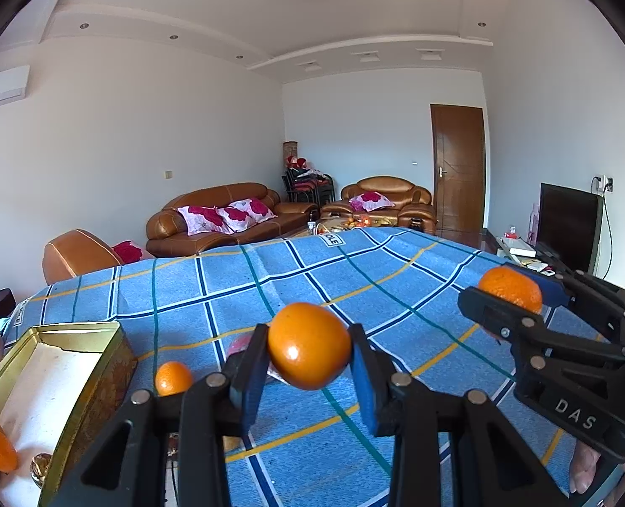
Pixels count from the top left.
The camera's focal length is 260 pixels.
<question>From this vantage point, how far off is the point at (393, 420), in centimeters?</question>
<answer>That's 6.1 cm.</answer>
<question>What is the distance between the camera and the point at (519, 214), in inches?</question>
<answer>89.9 in or so.</answer>
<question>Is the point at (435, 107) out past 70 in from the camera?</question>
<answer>Yes.</answer>
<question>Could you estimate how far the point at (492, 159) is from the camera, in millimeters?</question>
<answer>Close to 3054 mm.</answer>
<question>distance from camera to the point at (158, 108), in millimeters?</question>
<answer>I'd estimate 2141 mm.</answer>
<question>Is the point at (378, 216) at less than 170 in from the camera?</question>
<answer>Yes.</answer>
